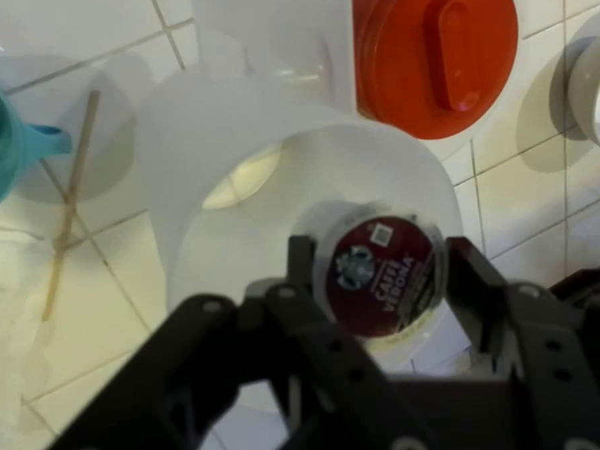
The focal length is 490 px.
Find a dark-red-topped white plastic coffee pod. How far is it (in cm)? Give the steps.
Location: (381, 276)
Opposite edges: (379, 207), (379, 338)
Apparent size = 338 - 207 = 131 px
Real size: about 4.3 cm
Distance from the camera = focal length * real size / apparent size = 490 * 4.3 / 131 = 16.1 cm
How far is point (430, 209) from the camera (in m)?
0.212
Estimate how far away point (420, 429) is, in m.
0.074
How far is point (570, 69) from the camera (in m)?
0.464
